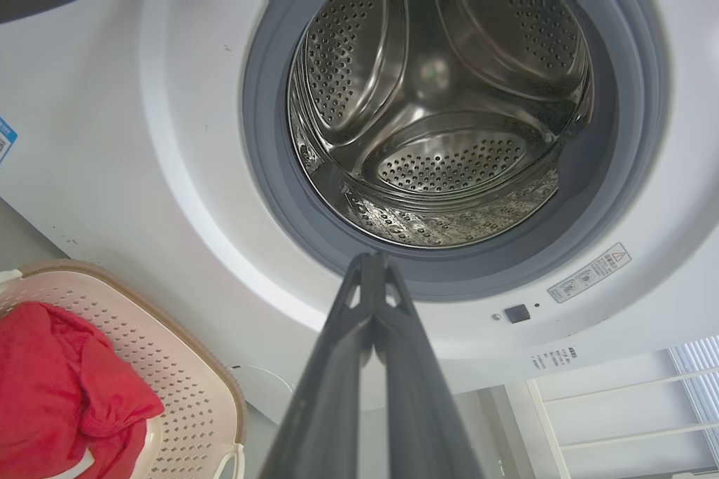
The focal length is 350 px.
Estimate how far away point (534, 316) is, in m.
0.389
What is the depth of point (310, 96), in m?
0.671
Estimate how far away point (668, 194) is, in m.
0.287
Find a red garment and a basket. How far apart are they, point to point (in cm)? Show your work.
Red garment: pixel (40, 398), depth ~ 30.7 cm
Basket: pixel (196, 435), depth ~ 43.7 cm
Offset in the image plane ~ 13.0 cm
Depth offset = 43.7 - 30.7 = 13.0 cm
Distance = sqrt(offset in the image plane**2 + depth offset**2) = sqrt(13.0**2 + 13.0**2) = 18.4 cm
